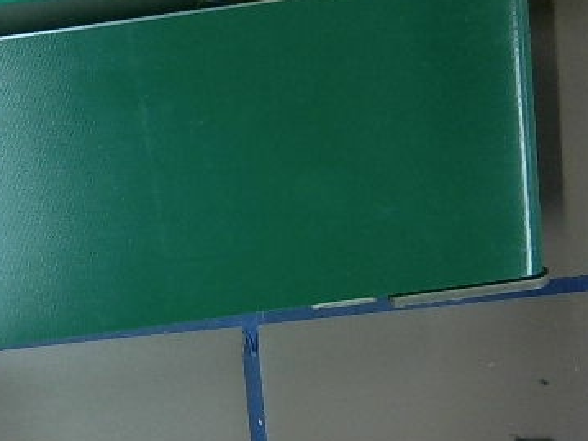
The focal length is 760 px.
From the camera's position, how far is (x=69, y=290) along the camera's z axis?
0.368 metres

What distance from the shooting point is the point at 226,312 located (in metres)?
0.379

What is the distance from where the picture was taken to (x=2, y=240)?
0.359 meters

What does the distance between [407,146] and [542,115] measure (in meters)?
0.117

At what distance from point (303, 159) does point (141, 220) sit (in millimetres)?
83

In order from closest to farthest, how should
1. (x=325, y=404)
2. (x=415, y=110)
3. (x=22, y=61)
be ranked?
1. (x=22, y=61)
2. (x=415, y=110)
3. (x=325, y=404)

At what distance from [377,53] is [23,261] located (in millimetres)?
197

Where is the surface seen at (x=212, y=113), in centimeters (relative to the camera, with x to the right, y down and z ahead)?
(-3.9, -5.0, 35.6)

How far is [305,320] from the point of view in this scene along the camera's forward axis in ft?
1.511

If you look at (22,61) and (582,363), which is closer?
(22,61)

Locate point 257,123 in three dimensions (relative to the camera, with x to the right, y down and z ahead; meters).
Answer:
(-0.017, -0.046, 0.359)

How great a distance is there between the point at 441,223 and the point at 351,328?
114 mm

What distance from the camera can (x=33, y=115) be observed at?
0.348m

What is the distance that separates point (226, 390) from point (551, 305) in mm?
201

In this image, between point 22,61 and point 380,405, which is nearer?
point 22,61

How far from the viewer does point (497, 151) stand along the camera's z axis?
0.372m

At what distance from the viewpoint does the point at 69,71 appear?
34.5 cm

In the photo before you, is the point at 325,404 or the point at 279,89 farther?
the point at 325,404

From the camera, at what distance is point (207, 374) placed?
1.521 feet

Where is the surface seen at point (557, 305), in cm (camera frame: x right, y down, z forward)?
(15.6, 5.0, 47.4)

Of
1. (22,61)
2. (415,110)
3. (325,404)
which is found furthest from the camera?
(325,404)

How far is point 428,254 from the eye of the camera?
38.0 centimetres

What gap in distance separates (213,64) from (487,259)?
0.163 metres
